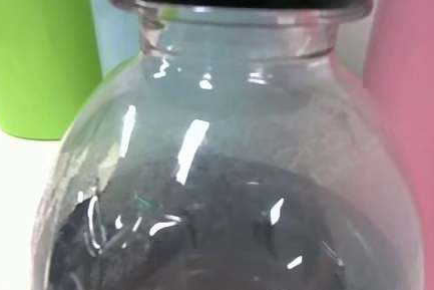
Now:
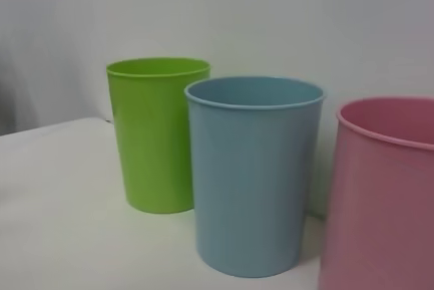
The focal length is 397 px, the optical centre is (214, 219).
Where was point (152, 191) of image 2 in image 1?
[32, 100]
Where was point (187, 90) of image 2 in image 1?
out of view
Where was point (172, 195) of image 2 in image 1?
[68, 105]
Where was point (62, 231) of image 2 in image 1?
out of view
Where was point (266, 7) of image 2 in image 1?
out of view
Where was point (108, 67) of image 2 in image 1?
out of view
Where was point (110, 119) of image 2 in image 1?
out of view
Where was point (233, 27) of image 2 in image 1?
out of view
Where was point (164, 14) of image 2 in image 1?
out of view
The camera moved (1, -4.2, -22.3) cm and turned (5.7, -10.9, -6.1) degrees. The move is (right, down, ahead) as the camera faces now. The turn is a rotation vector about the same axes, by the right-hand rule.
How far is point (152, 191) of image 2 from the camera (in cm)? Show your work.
Same point in image 1: (32, 100)
Lens distortion: small
With the camera's turn undone = (32, 100) rotated by (-5.7, 10.9, 6.1) degrees = (130, 135)
Disparity in y = 135 - 191 = -56 px
Pixels from centre = 135 - 219 = -84 px
Depth = (focal length * move down - pixels from centre * move ahead) / disparity = (397 * (-4.2) - (-84) * (-22.3)) / (-56) = (-1667.4 - 1873.2) / (-56) = -3540.6 / (-56) = 63.2 cm
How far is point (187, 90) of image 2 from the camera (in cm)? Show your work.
Same point in image 1: out of view, so can't triangulate
Depth ~ 45.7 cm
